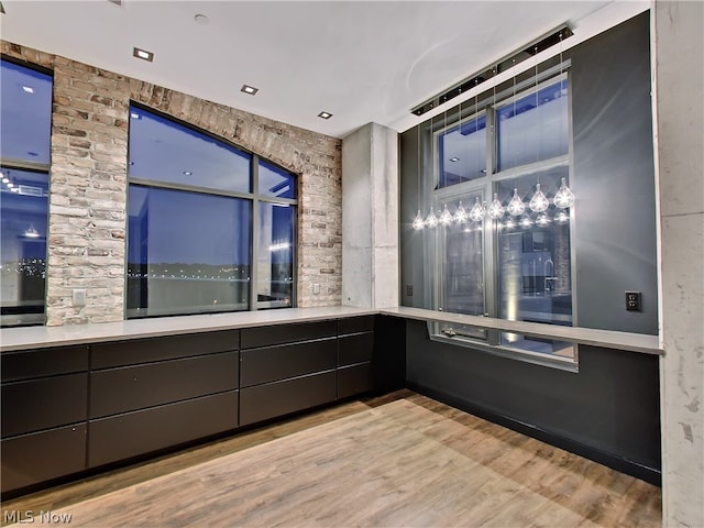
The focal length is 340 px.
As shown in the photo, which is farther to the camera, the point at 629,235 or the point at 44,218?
the point at 44,218

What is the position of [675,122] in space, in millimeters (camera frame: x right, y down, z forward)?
(1733, -756, 1807)

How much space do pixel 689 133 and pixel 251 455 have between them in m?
3.46

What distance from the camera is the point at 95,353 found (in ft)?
7.64

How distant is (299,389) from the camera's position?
3244mm

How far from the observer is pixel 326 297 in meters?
4.38

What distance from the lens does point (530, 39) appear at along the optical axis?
8.39ft

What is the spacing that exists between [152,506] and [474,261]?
10.7 feet

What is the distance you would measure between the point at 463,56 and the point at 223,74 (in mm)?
2061

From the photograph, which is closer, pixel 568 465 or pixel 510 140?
pixel 568 465

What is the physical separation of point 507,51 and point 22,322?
176 inches

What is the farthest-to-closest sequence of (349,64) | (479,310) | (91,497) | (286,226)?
(286,226)
(479,310)
(349,64)
(91,497)

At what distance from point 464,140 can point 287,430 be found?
11.3 feet

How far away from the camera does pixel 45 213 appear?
112 inches

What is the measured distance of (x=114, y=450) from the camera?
238cm

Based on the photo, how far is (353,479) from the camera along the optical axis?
234cm

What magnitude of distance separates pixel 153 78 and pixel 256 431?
334 cm

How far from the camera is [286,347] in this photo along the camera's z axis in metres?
3.17

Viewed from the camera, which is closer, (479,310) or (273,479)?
(273,479)

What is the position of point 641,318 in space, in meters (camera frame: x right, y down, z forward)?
(1.99, 0.37, 2.32)

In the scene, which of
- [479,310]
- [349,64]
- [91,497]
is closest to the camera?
[91,497]

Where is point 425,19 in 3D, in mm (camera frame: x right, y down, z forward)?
(506, -1692, 2334)

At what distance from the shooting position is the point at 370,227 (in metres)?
4.07
